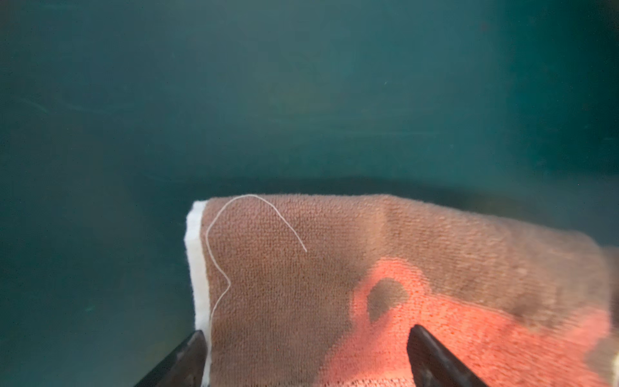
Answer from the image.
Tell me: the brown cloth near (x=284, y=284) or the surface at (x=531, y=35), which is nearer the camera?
brown cloth near (x=284, y=284)
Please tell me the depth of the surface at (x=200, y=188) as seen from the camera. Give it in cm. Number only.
10.6
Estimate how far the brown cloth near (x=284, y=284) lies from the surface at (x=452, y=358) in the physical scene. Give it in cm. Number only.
6.8
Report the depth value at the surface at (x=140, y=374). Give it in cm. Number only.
10.0
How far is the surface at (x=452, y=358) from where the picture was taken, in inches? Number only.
2.9
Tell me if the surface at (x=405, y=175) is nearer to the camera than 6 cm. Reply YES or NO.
NO.
